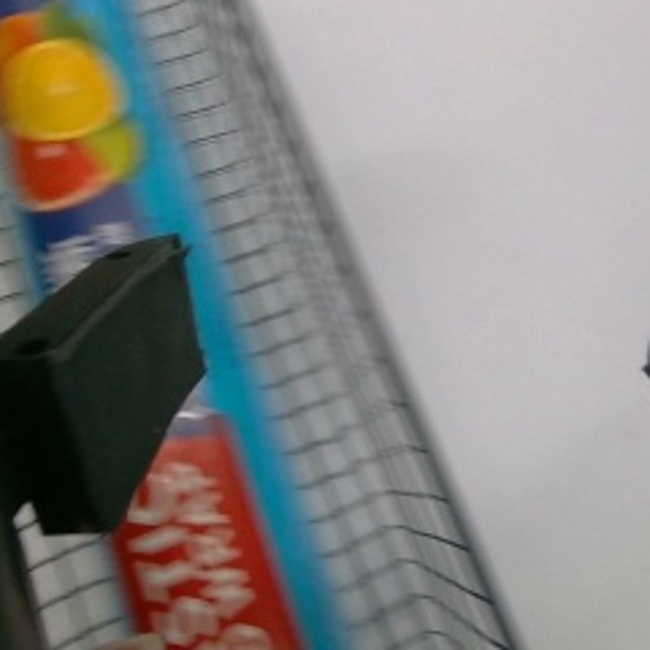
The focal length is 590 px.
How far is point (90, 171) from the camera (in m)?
0.158
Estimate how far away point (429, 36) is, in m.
0.270
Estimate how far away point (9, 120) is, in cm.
16.0
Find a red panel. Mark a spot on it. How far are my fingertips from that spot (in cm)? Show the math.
Where the fingertips would meet: at (418, 299), depth ≈ 10.8 cm
Red panel: at (190, 540), depth ≈ 14.5 cm
Ahead = object depth - fingertip depth = 14.5 - 10.8 = 3.7 cm
Right of the fingertips ≈ -5.5 cm
Down from the fingertips ≈ 5.8 cm
Straight-line distance = √(ahead² + right² + down²) = √(3.7² + (-5.5)² + 5.8²) = 8.8 cm
